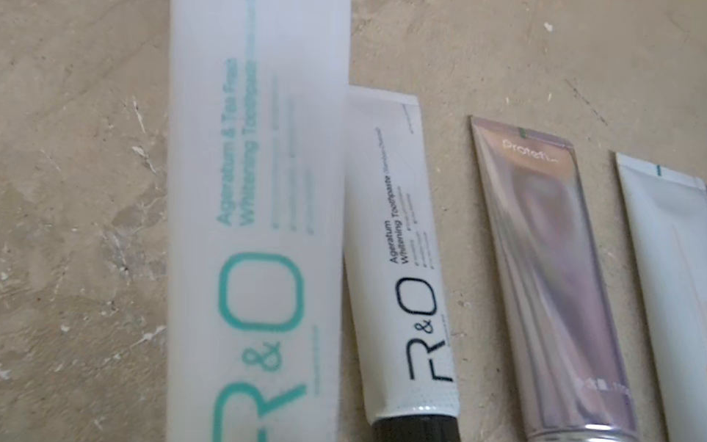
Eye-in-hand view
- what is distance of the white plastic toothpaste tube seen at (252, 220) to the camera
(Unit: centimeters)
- The depth is 9.1 cm.
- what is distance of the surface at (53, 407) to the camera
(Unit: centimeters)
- The depth is 14.3 cm.
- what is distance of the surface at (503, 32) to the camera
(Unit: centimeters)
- The depth is 29.8 cm.
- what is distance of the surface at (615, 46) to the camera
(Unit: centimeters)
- The depth is 32.7 cm.
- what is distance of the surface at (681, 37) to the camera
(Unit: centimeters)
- The depth is 35.5 cm.
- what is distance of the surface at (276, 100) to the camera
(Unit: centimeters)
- The depth is 10.5 cm.
